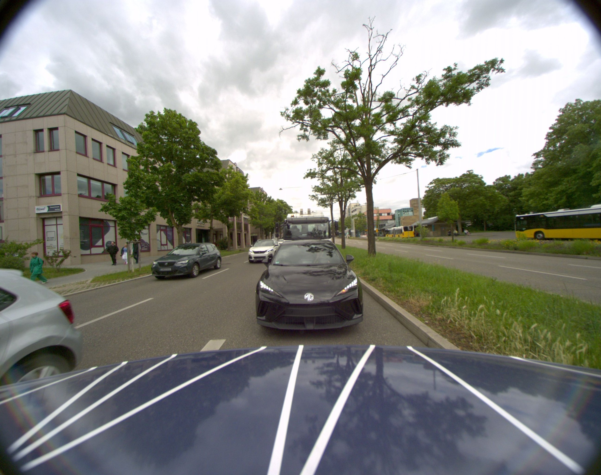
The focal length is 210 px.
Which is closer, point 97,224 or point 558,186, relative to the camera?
point 97,224

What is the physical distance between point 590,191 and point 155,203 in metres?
41.5

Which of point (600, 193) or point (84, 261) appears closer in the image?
point (84, 261)

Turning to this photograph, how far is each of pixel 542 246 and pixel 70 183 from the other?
109ft

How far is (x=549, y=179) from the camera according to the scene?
23910mm

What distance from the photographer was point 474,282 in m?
6.06

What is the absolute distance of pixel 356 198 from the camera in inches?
769

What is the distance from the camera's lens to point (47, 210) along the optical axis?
1551 cm

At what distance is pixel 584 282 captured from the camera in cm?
650

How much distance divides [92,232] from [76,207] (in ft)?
7.51

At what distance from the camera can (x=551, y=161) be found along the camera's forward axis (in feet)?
80.4

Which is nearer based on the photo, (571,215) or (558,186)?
(571,215)

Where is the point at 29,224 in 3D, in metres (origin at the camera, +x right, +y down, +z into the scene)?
(-20.18, -1.15, 15.66)

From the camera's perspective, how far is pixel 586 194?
72.5ft

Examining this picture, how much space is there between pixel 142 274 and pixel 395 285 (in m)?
11.7

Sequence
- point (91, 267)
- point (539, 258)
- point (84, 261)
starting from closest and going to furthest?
point (539, 258)
point (91, 267)
point (84, 261)

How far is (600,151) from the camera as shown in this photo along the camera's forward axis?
1804cm

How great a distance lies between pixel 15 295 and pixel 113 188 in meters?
22.9

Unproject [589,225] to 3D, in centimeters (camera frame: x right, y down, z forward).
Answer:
(2443, -120, 1790)

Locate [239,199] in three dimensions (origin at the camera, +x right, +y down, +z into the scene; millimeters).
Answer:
(-6877, -4453, 23294)

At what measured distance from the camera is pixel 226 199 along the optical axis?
73.4 feet

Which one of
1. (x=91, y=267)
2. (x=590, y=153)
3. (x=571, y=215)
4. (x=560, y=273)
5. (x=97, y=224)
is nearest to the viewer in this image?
(x=560, y=273)

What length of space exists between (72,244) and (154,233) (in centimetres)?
777
